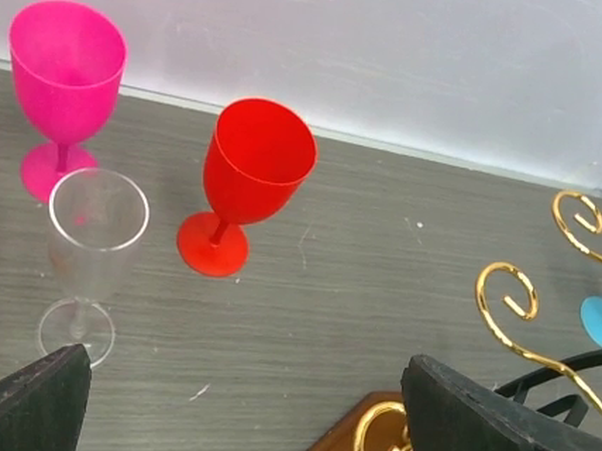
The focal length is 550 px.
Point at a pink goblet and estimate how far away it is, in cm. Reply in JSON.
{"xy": [69, 52], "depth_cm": 44.7}
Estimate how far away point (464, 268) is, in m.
0.677
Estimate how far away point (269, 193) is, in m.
0.420
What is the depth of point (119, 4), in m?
0.533
